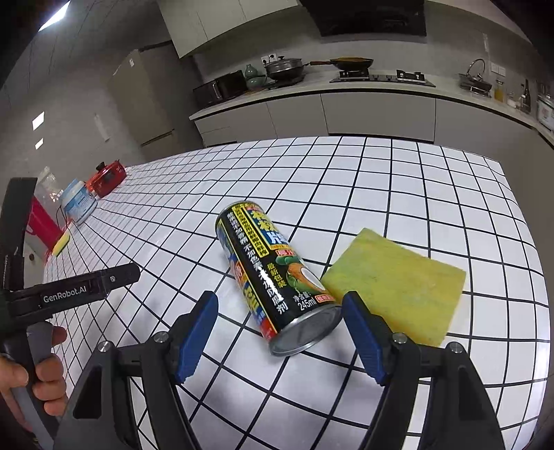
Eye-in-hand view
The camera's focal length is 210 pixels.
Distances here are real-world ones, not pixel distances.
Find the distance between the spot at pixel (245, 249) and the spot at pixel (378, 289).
About 9.5 cm, straight-line.
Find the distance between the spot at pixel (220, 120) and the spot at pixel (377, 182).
About 185.6 cm, straight-line.
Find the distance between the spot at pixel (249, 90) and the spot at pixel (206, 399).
About 225.2 cm, straight-line.
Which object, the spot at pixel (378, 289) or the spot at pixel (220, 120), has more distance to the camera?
The farther one is the spot at pixel (220, 120).
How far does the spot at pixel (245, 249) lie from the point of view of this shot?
The spot at pixel (245, 249) sits about 14.8 cm away.
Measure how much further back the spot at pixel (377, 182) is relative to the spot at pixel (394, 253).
It's 9.1 cm farther away.
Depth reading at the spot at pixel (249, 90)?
170.9 cm or so.
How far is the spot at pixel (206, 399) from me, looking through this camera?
11.9 cm.
